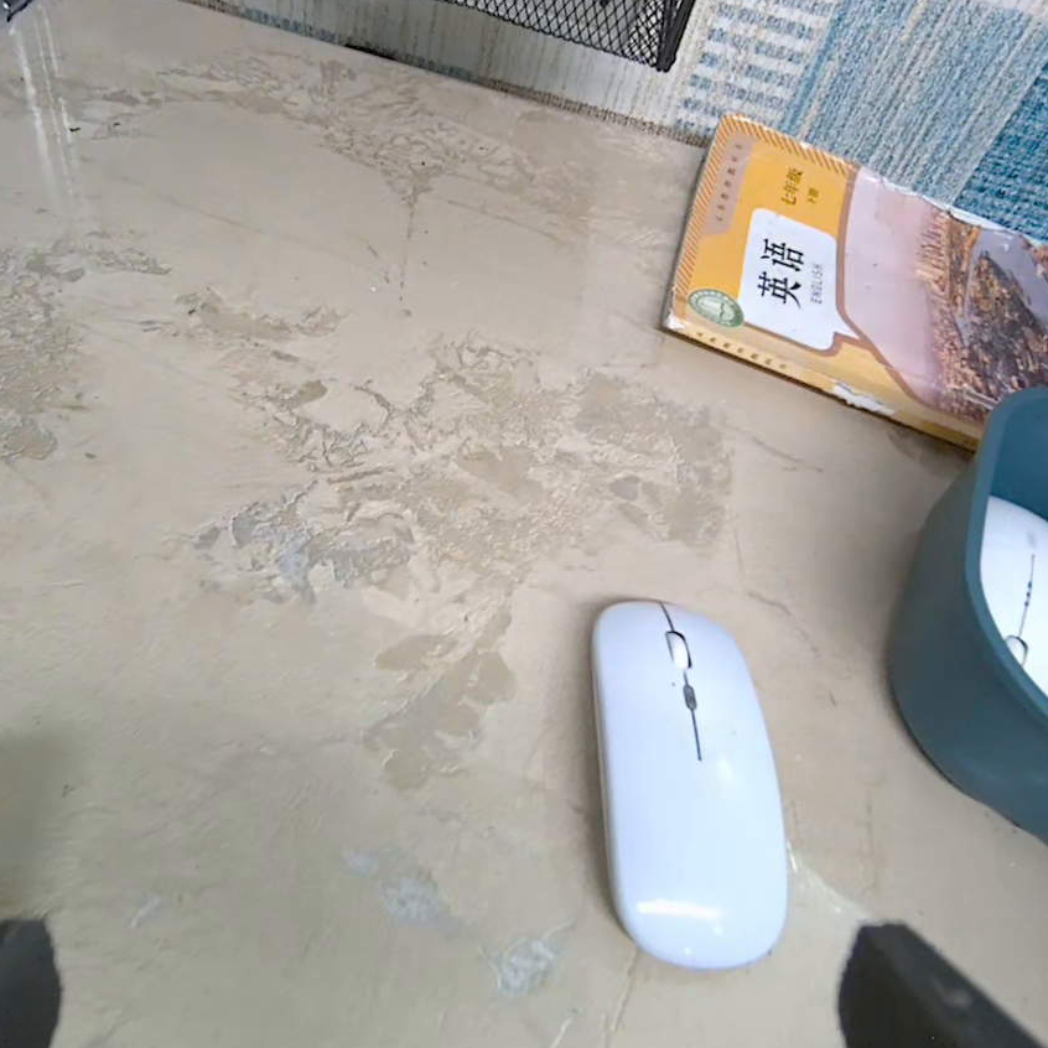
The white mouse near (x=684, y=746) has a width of 2 inches.
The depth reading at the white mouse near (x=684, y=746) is 10 inches.
